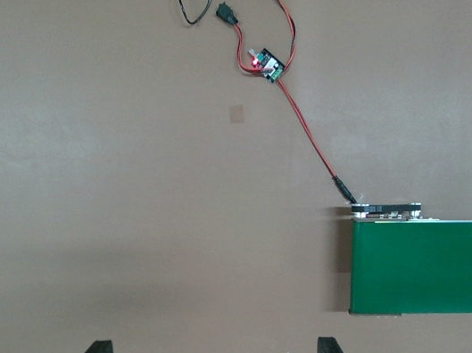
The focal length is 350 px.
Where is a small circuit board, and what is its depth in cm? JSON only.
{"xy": [265, 60], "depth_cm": 57.1}
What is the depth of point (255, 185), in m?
0.604
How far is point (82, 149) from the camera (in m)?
0.598
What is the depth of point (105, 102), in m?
0.590
